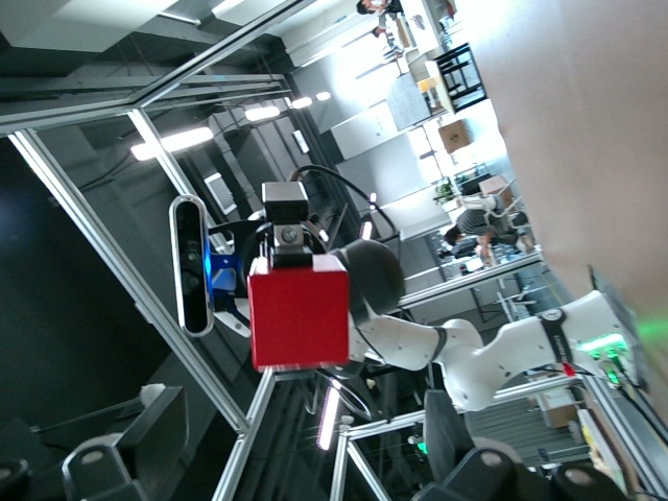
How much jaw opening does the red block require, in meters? 0.047 metres
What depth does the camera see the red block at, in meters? 0.197 metres
